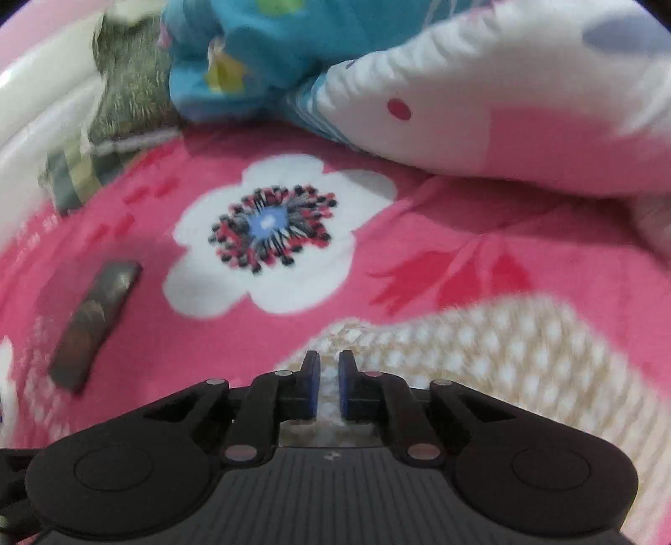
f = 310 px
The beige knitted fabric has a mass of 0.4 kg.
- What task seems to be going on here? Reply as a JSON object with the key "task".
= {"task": "picking up or arranging soft fabric items on a bed"}
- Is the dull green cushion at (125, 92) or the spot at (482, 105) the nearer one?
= spot at (482, 105)
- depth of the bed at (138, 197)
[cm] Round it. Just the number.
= 47
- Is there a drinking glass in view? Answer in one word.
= No
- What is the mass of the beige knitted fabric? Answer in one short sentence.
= The beige knitted fabric has a mass of 0.4 kg.
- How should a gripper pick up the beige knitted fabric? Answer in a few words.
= Pinch a fold gently, avoiding snags
